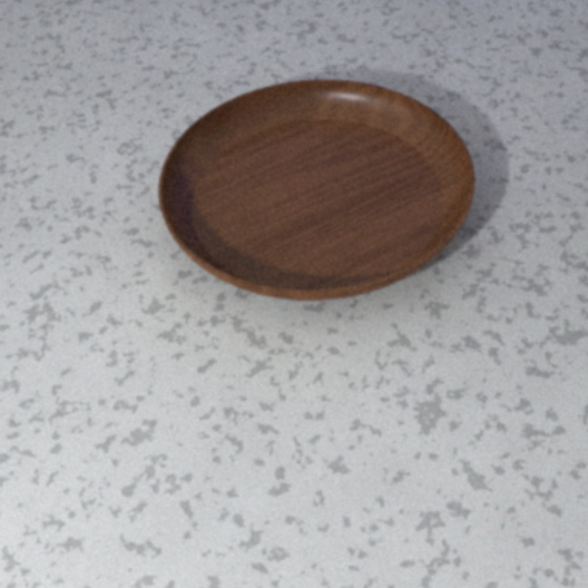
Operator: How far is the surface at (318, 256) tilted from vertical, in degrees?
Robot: 90 degrees
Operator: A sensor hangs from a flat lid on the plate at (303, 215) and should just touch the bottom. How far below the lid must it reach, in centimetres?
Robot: 1.5 cm
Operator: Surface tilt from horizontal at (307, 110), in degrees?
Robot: 37 degrees
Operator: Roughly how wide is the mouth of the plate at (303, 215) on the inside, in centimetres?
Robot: 13.6 cm
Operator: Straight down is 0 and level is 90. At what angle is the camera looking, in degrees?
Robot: 41 degrees
